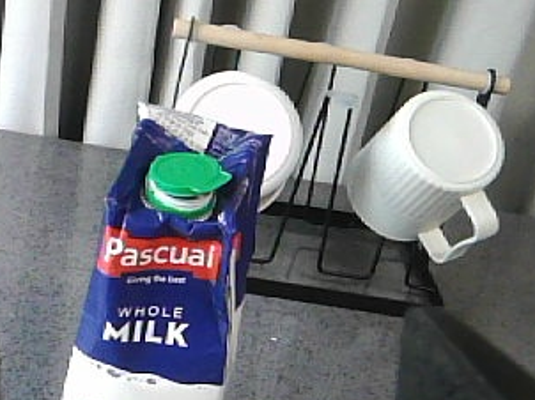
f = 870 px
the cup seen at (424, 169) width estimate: 5 inches
